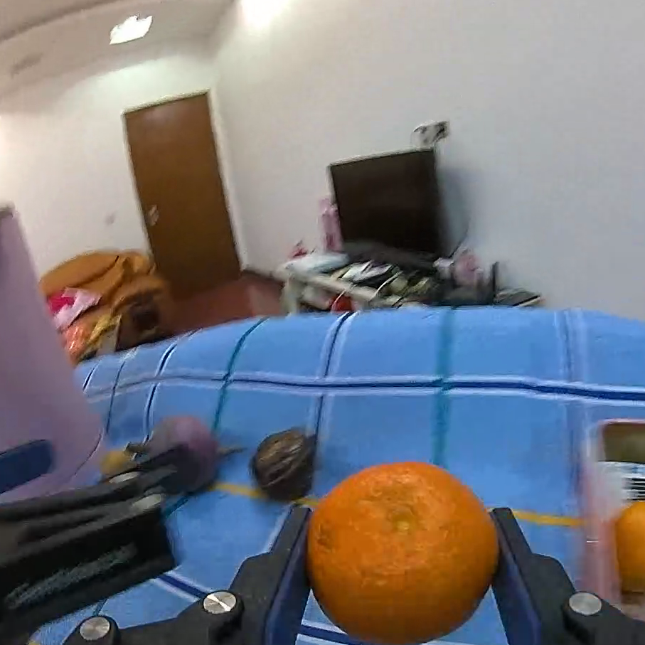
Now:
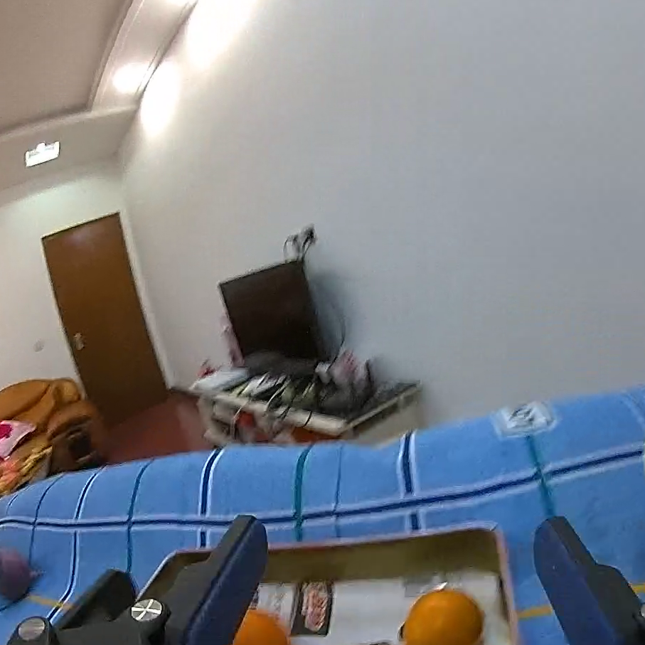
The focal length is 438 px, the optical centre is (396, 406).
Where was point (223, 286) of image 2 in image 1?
[334, 169]
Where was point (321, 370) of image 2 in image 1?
[441, 265]
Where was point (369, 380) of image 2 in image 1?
[493, 283]
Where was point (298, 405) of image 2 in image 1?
[413, 297]
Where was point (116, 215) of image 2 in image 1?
[205, 94]
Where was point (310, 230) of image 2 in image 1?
[443, 122]
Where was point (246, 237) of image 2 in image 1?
[362, 122]
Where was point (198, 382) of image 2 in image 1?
[290, 263]
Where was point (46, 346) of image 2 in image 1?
[118, 219]
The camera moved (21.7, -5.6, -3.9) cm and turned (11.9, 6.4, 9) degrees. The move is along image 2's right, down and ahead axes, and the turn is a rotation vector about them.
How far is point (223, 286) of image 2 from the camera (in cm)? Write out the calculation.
Same point in image 1: (334, 169)
Lens distortion: too large to triangulate
Depth by eye ~ 213.1 cm
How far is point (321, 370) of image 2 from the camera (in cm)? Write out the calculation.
Same point in image 1: (441, 265)
Lens distortion: small
Corrected for the turn = (441, 265) rotated by (-11.9, -6.4, -9) degrees = (376, 359)
Disparity in x = 376 - 321 = 55 px
Pixels from centre = 376 - 396 = -20 px
Depth = (focal length * move right - pixels from centre * move ahead) / disparity = (438 * 21.7 - (-20) * (-3.9)) / 55 = (9504.6 - 78) / 55 = 9426.6 / 55 = 171.4 cm
